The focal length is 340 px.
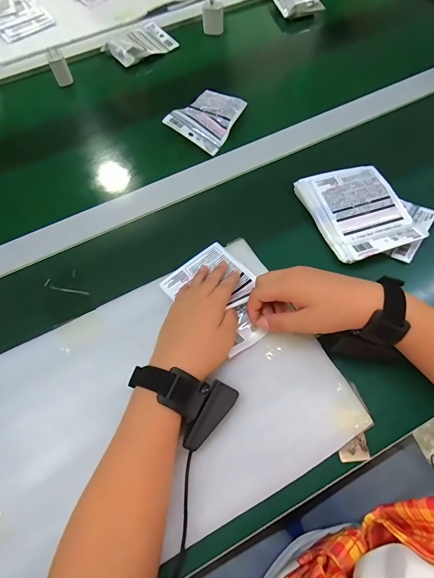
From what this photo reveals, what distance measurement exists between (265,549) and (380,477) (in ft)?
0.590

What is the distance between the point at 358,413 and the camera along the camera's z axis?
1.156 feet

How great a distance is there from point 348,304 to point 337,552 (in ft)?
0.780

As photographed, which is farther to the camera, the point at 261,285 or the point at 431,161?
the point at 431,161

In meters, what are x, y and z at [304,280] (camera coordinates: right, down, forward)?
(0.092, -0.009, 0.357)

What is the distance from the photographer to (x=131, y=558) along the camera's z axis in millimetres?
278

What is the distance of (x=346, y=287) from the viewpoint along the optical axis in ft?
1.134

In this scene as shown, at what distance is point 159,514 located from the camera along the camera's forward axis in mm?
306

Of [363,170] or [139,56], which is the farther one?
[139,56]

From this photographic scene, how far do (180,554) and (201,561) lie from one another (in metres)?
0.023

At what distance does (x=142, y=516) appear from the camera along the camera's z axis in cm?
29.7

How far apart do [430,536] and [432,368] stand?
0.153m

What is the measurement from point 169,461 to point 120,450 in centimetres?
4.7

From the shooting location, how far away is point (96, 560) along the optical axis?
0.265 meters

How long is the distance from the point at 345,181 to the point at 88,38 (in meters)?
0.598

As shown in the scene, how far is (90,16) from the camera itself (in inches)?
28.57

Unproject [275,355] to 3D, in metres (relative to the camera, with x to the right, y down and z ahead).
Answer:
(0.065, 0.074, 0.375)

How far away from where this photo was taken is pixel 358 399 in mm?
358

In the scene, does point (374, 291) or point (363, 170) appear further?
point (363, 170)

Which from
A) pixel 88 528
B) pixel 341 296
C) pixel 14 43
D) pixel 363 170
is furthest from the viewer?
pixel 14 43

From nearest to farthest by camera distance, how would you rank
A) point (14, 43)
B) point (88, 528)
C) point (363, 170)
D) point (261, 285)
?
point (88, 528) < point (261, 285) < point (363, 170) < point (14, 43)

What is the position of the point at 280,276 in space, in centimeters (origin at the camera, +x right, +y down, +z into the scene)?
(6.9, -1.4, 37.1)

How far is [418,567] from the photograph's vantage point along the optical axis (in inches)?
9.22
